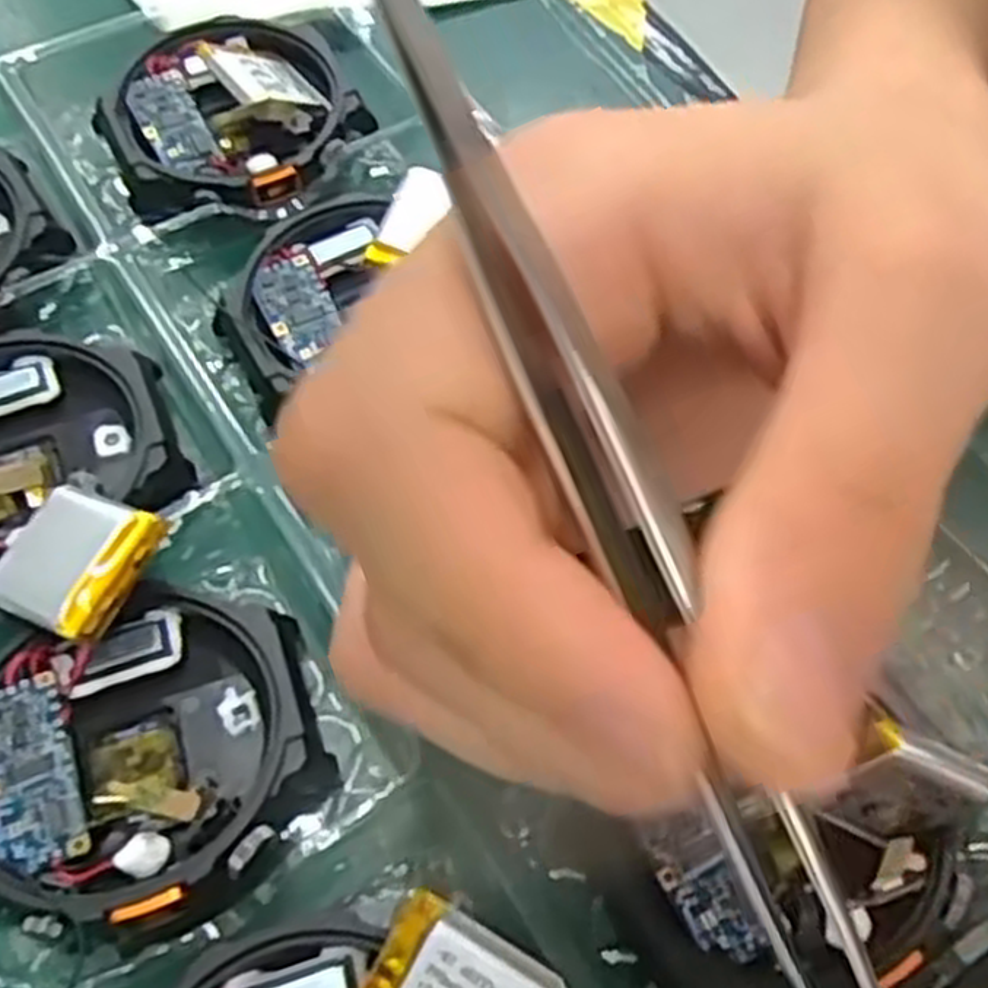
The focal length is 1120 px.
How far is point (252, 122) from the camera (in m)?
0.232
